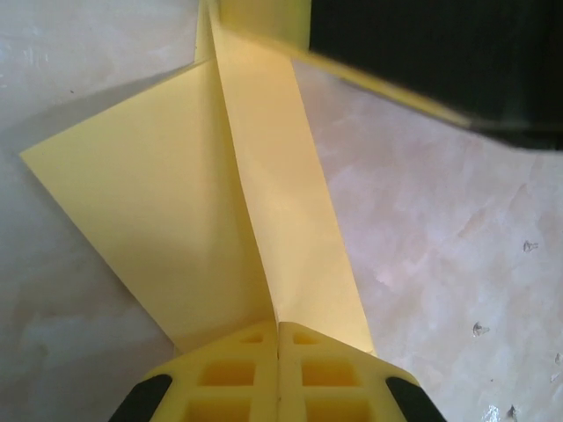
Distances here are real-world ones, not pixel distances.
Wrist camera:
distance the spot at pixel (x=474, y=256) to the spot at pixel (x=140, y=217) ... 13.3 centimetres.
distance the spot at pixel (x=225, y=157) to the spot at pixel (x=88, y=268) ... 4.0 centimetres.
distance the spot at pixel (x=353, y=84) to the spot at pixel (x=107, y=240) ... 8.4 centimetres.
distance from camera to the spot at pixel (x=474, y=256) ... 14.4 centimetres.
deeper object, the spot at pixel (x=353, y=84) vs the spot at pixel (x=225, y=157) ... The spot at pixel (x=353, y=84).
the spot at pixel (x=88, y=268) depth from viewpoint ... 7.3 centimetres.
